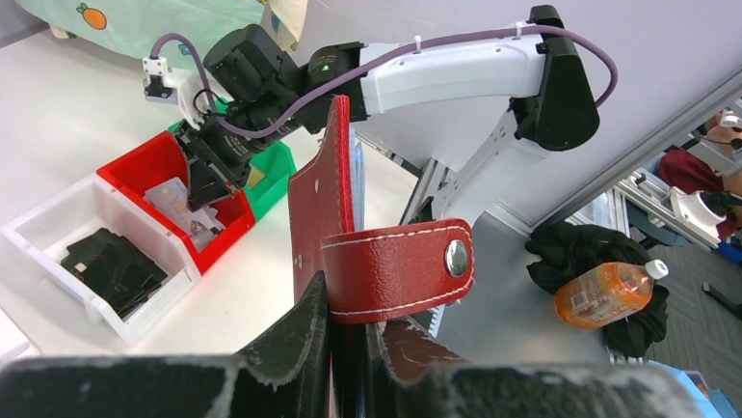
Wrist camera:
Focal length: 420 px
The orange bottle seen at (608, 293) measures 103 millimeters across.
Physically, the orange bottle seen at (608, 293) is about 205 millimeters in length.
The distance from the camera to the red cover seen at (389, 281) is 97 millimeters.
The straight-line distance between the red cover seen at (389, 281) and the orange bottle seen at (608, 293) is 797 millimeters.
